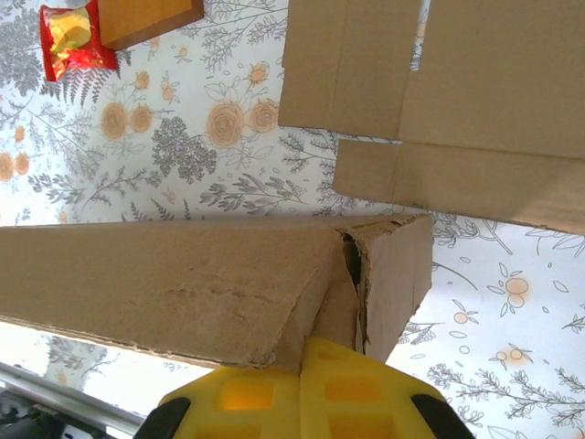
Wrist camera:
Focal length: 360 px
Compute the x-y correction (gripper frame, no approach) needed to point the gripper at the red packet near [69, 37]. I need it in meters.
You'd move 0.242 meters to the left and 0.088 meters up.
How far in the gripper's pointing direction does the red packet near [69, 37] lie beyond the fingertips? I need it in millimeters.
The red packet near [69, 37]: 360 millimeters.
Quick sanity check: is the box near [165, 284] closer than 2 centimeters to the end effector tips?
no
